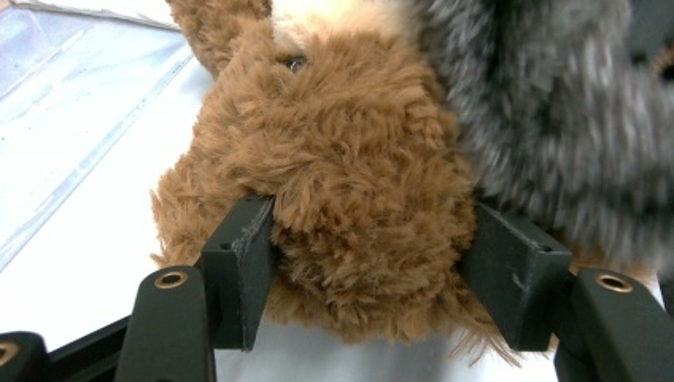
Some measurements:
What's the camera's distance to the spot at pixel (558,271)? 6.5 centimeters or so.
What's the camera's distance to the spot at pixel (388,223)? 7.9 centimeters or so.
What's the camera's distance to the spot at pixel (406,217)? 8.0 centimeters or so.
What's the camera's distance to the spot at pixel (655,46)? 6.8 centimeters or so.
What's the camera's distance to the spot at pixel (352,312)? 8.5 centimeters or so.
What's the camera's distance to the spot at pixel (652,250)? 7.5 centimeters or so.
